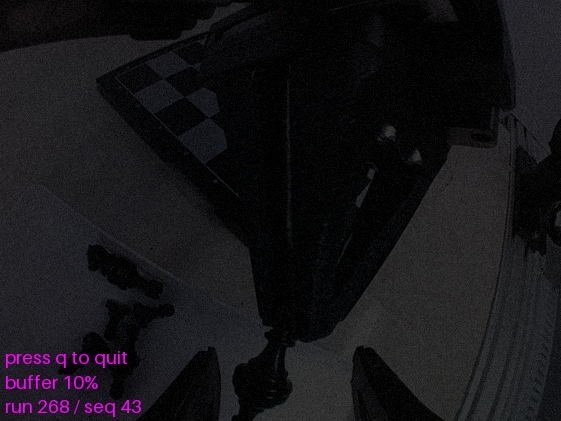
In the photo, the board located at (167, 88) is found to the left of the gripper.
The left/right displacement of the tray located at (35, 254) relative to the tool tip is 167 millimeters to the left.
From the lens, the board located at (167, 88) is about 237 millimeters away.
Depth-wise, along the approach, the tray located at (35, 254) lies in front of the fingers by 71 millimeters.
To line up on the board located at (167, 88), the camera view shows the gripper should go up.
